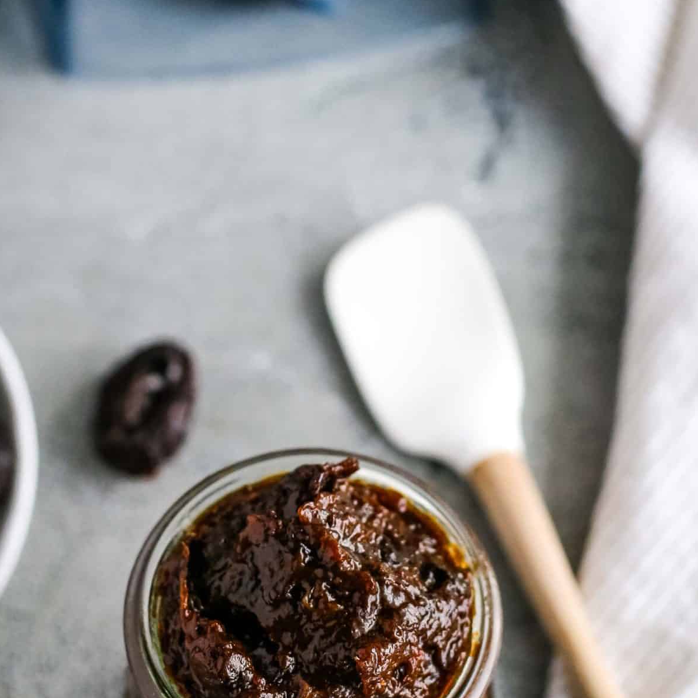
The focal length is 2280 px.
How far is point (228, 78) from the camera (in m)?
0.605
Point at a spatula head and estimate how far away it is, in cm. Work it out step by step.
Location: (430, 336)
Edges: (384, 222), (475, 463)
Apparent span = sqrt((475 - 384)^2 + (463 - 222)^2) = 258 px
Actual span ≈ 6.1 cm
Distance = focal length * actual span / apparent span = 2280 * 6.1 / 258 = 53.9 cm
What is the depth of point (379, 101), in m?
0.600
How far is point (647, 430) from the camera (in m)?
0.523
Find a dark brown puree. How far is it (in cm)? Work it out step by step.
Location: (315, 614)
Edges: (161, 620), (469, 608)
Apparent span = sqrt((469 - 161)^2 + (620 - 608)^2) = 308 px
Actual span ≈ 5.6 cm
Distance = focal length * actual span / apparent span = 2280 * 5.6 / 308 = 41.5 cm
